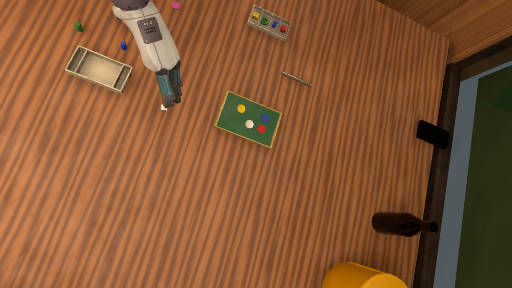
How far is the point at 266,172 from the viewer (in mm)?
932

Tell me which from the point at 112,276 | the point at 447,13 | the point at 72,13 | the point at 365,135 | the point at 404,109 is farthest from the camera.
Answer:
the point at 447,13

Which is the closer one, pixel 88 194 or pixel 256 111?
pixel 88 194

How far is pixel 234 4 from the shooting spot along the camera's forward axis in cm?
101.2

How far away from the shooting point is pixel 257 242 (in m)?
0.884

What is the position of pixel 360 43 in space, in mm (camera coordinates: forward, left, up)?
(1131, -391, 376)

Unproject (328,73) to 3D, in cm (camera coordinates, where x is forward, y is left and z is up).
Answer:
(106.6, -25.6, 24.9)

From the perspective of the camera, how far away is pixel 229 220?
34.38 inches

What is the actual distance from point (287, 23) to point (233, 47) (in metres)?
0.220

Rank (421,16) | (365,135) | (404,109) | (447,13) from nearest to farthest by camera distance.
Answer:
(365,135) < (404,109) < (447,13) < (421,16)

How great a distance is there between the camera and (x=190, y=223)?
84.2cm

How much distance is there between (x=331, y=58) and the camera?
108.1cm

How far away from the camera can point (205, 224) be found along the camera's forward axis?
2.797 ft

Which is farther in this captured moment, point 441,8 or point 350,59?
point 441,8

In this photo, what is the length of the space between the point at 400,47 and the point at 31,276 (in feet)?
4.530

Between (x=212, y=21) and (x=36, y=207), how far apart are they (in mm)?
722

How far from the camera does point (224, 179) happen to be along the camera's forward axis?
2.925 feet

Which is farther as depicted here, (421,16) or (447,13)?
(421,16)

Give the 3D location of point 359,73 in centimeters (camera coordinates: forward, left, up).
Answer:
(110.4, -37.8, 25.7)

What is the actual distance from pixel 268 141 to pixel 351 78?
0.410 meters

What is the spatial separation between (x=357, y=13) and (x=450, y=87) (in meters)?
0.484

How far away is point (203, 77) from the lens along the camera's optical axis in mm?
933

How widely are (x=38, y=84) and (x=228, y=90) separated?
0.512 meters
